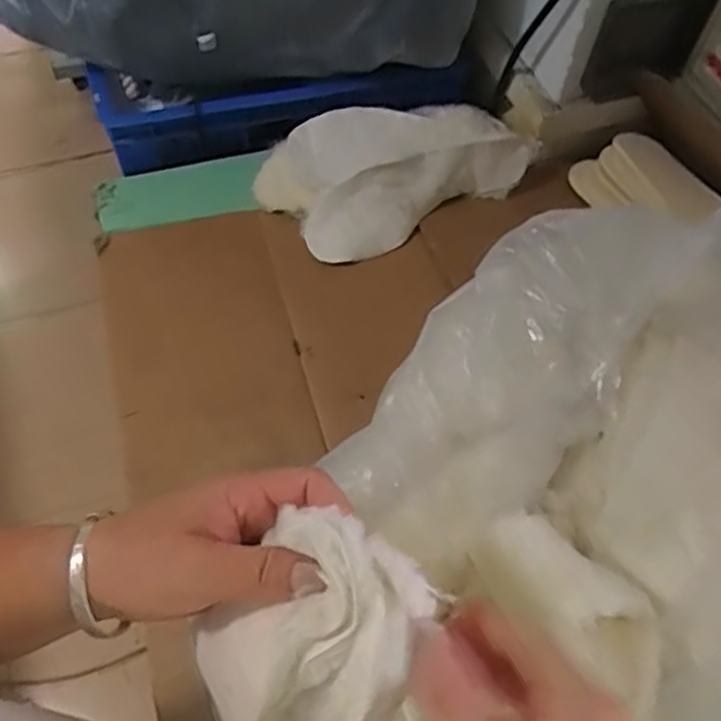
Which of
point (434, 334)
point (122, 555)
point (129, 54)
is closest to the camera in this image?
point (122, 555)

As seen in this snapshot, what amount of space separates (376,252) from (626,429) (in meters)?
0.384

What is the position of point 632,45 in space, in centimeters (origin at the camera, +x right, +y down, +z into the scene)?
(31.3, -36.1, 81.2)

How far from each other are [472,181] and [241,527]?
60.0 centimetres

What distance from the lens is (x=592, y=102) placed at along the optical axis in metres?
0.829

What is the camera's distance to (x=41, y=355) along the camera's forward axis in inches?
61.33

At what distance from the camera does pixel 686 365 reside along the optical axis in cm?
50.7

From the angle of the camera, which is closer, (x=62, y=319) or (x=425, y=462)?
(x=425, y=462)

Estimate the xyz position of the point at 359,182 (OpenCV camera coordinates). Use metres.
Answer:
(-0.001, -0.197, 0.780)

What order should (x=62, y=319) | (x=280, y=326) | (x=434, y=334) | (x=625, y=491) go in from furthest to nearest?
(x=62, y=319)
(x=280, y=326)
(x=625, y=491)
(x=434, y=334)

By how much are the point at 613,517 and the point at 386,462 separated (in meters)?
0.173

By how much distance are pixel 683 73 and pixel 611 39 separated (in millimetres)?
116

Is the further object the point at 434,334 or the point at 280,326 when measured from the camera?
the point at 280,326

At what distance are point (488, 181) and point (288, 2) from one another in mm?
294

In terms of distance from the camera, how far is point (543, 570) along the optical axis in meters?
0.419

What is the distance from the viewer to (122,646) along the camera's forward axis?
1238 millimetres

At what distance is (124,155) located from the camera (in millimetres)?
838

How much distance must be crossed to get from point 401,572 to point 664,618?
25.0 cm

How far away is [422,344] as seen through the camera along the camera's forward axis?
0.446m

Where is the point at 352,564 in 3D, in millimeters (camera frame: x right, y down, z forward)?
(-3, 87, 300)

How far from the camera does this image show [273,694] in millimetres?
312

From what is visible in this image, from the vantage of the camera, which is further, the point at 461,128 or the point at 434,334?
the point at 461,128

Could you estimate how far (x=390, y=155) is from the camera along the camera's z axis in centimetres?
79.8
